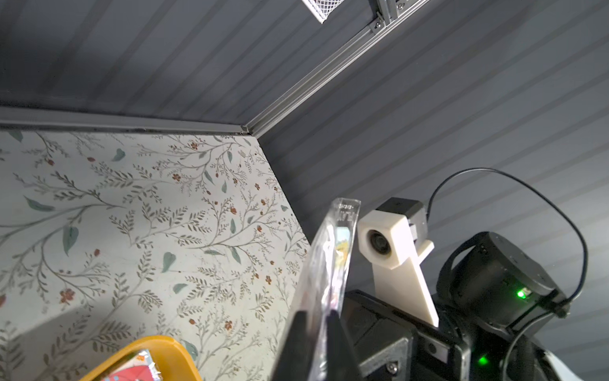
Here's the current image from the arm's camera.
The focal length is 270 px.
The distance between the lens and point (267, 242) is 23.5in.
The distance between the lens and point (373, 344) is 6.7in.
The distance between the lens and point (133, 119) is 18.5in.
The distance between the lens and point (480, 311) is 8.4in.
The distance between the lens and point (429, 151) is 24.3in.
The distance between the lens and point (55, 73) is 13.1in.
